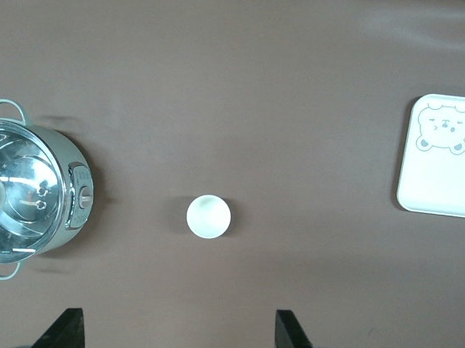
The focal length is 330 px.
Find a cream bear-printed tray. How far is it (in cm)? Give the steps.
Position in the image: (433, 180)
Endpoints: (430, 94), (430, 213)
Size in pixels = 213 - 94 = 119 px
Actual size ≈ 22.4 cm
Depth = focal length · actual size / size in pixels = 330 · 22.4 / 119 = 62.1 cm
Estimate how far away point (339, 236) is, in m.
0.643
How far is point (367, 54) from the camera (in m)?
0.608
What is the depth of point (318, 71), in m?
0.616
